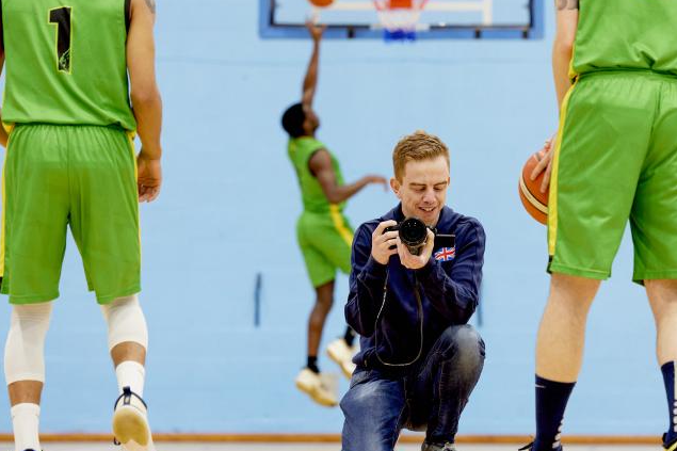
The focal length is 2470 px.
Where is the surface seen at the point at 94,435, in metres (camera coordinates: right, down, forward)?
(-1.51, 1.30, 15.31)

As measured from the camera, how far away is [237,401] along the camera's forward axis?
15.4 metres

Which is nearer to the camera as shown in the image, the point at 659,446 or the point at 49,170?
the point at 49,170

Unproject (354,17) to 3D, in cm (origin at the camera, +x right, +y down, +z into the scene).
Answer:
(10, -129, 1533)

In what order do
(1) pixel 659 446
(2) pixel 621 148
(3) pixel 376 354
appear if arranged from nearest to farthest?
(2) pixel 621 148, (3) pixel 376 354, (1) pixel 659 446

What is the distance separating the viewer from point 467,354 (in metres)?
6.56

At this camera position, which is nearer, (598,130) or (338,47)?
(598,130)

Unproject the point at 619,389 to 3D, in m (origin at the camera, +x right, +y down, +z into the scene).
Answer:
(1.74, 1.01, 15.21)

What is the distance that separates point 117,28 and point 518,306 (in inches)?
363

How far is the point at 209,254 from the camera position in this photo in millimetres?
15599

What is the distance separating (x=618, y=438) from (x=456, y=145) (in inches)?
83.3

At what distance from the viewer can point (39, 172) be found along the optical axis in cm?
610

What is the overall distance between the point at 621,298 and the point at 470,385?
28.8ft

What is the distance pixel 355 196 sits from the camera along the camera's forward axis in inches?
613

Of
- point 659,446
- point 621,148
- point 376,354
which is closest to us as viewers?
point 621,148

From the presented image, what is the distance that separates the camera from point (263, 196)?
51.4 feet

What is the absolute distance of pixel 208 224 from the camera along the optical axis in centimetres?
1565

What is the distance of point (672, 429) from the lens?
5.54 metres

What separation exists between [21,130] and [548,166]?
133 centimetres

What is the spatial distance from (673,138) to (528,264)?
9679 millimetres

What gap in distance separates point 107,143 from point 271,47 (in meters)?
9.61

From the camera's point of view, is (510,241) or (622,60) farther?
(510,241)

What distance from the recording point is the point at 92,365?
15.4 metres
